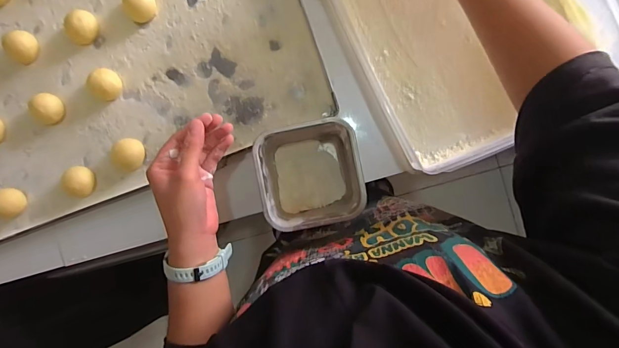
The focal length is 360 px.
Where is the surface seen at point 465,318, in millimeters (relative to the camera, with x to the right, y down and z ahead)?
(94, 87, 216)

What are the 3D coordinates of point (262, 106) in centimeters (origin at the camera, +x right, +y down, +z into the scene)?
(-6.5, -9.4, 49.9)

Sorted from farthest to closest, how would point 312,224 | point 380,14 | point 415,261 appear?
point 380,14
point 312,224
point 415,261

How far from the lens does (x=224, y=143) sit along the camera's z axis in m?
0.394

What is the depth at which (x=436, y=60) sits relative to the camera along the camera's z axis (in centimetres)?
47.5

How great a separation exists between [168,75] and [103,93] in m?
0.089

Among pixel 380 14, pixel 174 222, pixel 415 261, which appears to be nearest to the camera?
pixel 415 261

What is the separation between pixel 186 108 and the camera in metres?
0.505

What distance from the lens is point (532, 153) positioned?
33.3 centimetres

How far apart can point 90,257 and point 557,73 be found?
24.21 inches

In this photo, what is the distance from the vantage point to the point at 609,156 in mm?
267

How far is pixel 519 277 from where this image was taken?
0.266 m

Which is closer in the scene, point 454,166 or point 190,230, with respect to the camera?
point 190,230

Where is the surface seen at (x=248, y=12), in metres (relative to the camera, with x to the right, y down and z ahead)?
(-0.084, -0.224, 0.497)

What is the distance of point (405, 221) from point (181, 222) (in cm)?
22.1

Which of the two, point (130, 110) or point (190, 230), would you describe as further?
point (130, 110)

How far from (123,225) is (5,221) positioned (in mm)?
162

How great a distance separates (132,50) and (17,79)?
6.80 inches

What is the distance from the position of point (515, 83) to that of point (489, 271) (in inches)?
7.58

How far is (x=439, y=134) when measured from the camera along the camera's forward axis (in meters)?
0.481

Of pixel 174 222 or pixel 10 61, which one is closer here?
pixel 174 222

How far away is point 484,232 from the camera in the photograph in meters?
0.324

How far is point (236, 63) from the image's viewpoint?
1.641 feet
